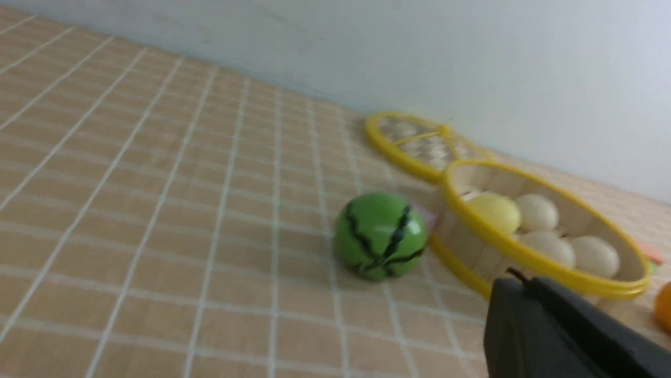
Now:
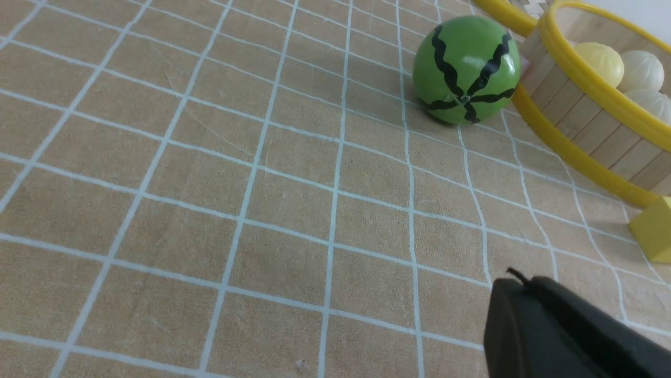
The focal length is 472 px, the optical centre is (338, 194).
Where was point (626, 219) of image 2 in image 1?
hidden
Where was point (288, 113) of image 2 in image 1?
[222, 292]
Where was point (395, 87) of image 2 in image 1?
[322, 251]
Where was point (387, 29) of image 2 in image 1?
[312, 197]
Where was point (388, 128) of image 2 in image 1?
[318, 293]
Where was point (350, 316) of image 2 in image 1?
out of view
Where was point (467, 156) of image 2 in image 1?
[395, 309]
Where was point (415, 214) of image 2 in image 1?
[350, 375]
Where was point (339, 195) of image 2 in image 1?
[275, 368]
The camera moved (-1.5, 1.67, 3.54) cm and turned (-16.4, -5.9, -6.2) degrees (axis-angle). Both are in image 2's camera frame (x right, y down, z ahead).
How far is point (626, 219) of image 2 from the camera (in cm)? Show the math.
Match in image 1: hidden, so can't triangulate
Depth by eye ≈ 37.2 cm
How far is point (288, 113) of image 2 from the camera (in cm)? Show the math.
Match in image 1: (222, 292)
Lens distortion: small
Corrected for the turn = (222, 292) rotated by (16.4, 5.9, 6.2) degrees = (272, 145)
Shift in y = 145 − 113 = 32 px
Pixels from centre = 145 − 194 = -49 px
Depth = (focal length × move down − pixels from centre × move ahead) ÷ shift = (472 × 1.67 − (-49) × 3.54) ÷ 32 = (788.24 − (-173.46)) ÷ 32 = 961.7 ÷ 32 = 30.1 cm
